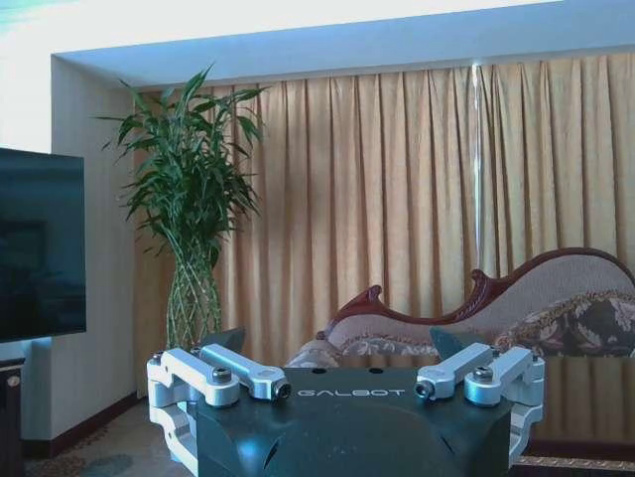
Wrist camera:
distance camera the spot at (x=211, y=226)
Roughly 7.1 feet
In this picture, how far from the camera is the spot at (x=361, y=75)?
Roughly 9.2 feet
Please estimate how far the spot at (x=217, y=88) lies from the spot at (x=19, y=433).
Roughly 7.8 feet
